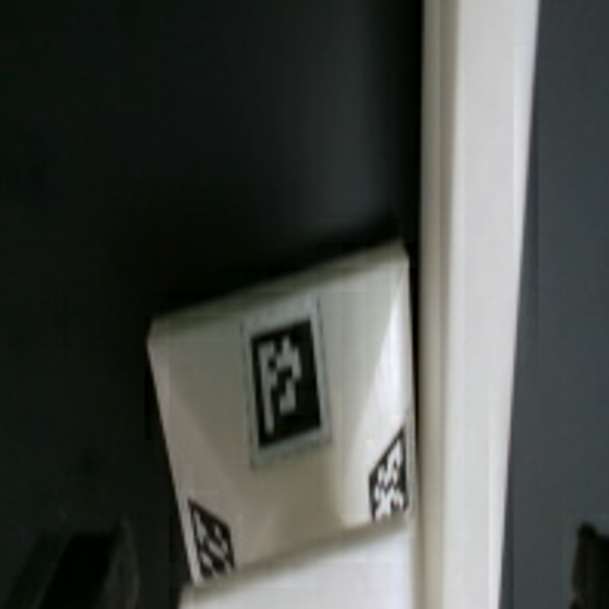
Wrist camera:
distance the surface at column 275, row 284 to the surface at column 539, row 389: 10.7 centimeters.
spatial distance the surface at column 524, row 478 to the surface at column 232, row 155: 13.8 centimeters.
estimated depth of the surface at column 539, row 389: 18.7 centimeters.
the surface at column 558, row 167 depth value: 16.7 centimeters.
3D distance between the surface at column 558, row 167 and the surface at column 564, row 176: 0.3 centimeters.
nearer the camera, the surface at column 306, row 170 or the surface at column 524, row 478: The surface at column 306, row 170.
